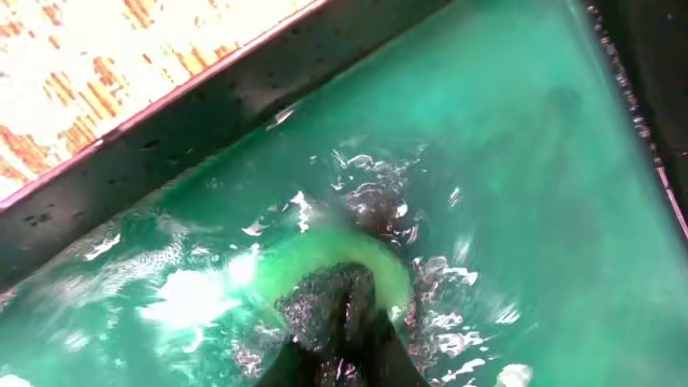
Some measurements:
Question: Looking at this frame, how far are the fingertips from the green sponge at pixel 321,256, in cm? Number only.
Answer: 1.9

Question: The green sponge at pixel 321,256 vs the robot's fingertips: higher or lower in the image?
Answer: higher

